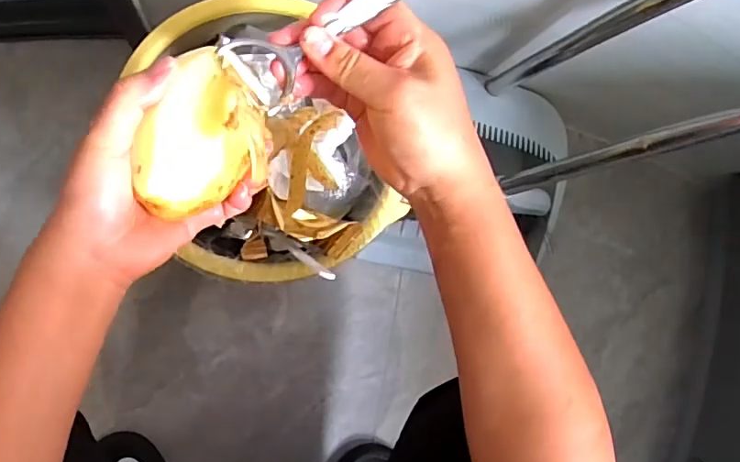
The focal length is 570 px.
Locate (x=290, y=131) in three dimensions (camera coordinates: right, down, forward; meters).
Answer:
(-0.063, -0.084, 0.474)

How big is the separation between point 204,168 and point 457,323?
186 mm

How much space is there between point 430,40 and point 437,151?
71mm

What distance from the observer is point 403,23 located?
336 millimetres

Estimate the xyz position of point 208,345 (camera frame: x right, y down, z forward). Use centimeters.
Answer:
(-21.6, 15.3, 72.2)

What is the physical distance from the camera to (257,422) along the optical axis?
2.380ft

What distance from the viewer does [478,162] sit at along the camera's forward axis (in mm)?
340

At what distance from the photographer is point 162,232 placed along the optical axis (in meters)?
0.34

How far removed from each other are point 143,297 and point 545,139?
58.1 centimetres

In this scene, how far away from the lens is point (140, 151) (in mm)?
300

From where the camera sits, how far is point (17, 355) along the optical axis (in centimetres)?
26.8

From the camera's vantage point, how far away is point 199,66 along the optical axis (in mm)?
311

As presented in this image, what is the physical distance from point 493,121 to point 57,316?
1.955 feet

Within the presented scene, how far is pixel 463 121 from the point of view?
13.31 inches

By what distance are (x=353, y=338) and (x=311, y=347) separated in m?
0.06

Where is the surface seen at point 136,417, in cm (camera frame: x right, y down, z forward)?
(-31.5, 25.3, 68.6)

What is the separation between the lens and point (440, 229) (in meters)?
0.36
